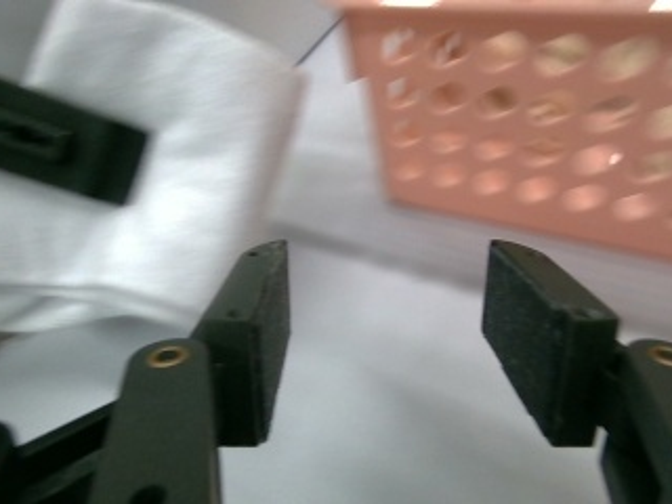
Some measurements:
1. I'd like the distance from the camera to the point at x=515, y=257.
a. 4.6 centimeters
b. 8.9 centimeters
b.
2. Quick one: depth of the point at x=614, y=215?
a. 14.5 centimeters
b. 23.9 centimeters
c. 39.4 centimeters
a.
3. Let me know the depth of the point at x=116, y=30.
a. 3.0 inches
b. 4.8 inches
b.
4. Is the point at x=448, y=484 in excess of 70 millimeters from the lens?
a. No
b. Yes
b.
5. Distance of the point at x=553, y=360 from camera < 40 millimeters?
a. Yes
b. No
b.
